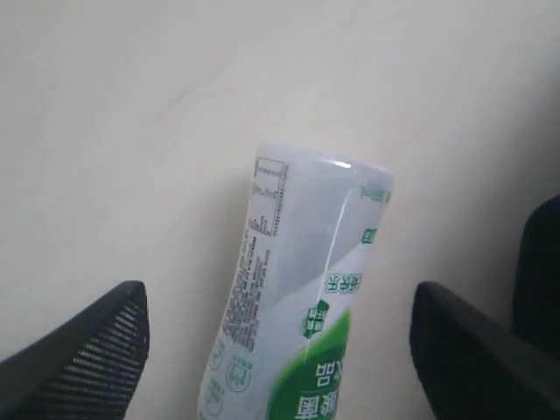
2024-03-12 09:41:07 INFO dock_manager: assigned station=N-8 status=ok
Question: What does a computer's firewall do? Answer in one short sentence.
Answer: It controls which network traffic is allowed in or out.

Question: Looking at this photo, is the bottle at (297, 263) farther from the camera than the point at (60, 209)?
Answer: nope

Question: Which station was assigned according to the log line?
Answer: Station N-8

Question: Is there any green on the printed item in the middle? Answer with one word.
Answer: Yes

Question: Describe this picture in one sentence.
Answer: A white and green cylindrical item with printed writing lies on a pale surface, with dark gripper fingers on either side.

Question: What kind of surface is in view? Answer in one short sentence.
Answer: It is a plain, pale, smooth surface.

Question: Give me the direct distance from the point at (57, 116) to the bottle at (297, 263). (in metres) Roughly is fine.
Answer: roughly 0.19 metres

